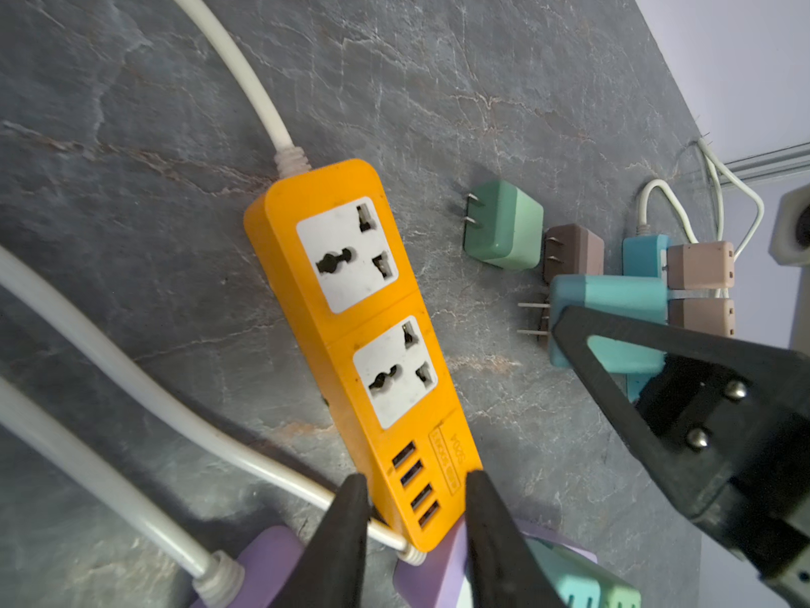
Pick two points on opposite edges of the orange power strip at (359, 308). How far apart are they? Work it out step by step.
Physical span ≈ 16.0 cm
Opposite edges: (299, 175), (456, 522)
Apparent span = √((456 - 299)² + (522 - 175)²) = 381 px
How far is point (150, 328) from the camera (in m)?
0.119
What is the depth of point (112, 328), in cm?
11.4
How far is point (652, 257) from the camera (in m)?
0.332
